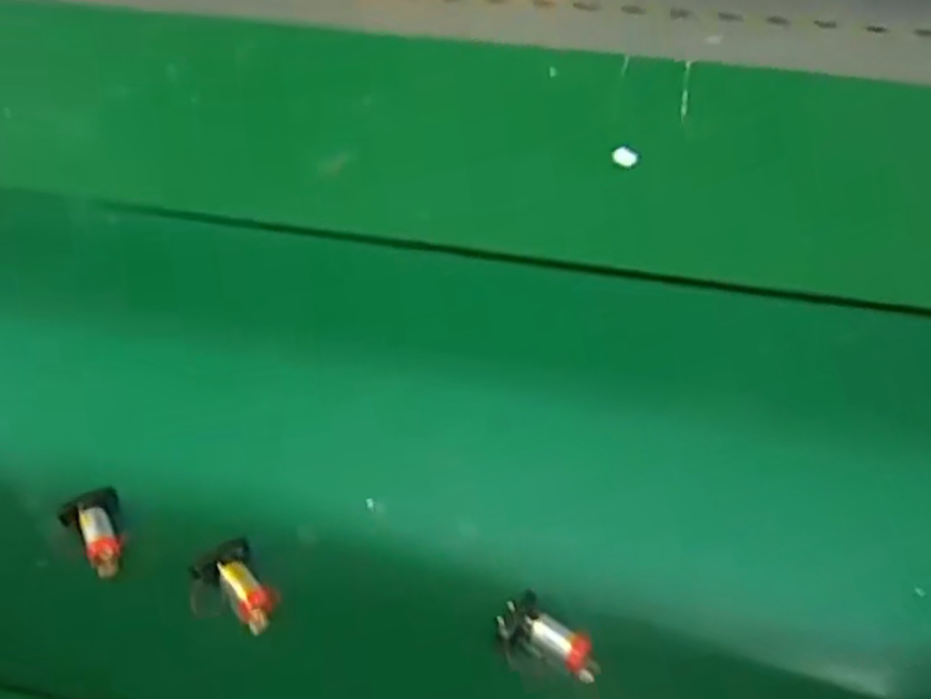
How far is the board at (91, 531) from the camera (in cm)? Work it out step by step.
Opposite edges: (104, 487), (104, 579)
True size ≈ 5.2 cm
Size in pixels = 579 − 487 = 92 px
Focal length ≈ 850 px
Depth = focal length × true size / size in pixels = 850 × 5.2 / 92 = 48.0 cm
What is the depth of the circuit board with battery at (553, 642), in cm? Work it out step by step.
Opposite edges: (501, 611), (593, 683)
True size ≈ 5.9 cm
Size in pixels = √((593 − 501)² + (683 − 611)²) = 117 px
Depth = focal length × true size / size in pixels = 850 × 5.9 / 117 = 42.9 cm
